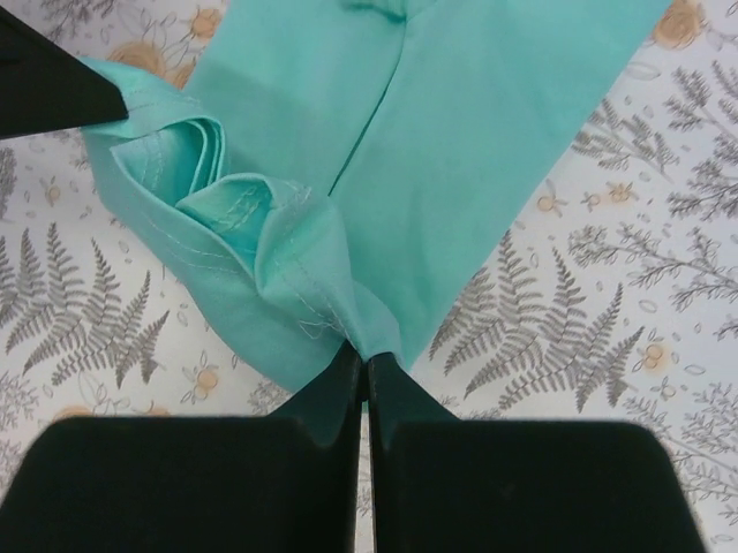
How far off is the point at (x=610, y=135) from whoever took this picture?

25.7 centimetres.

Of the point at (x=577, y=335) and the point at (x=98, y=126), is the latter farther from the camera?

No.

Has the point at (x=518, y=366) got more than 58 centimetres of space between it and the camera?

No.

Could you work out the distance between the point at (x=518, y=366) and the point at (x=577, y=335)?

3.8 centimetres.

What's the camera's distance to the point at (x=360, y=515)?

7.1 centimetres.

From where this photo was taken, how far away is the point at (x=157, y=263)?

28.4 centimetres.

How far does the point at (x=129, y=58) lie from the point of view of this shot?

28.1 centimetres.

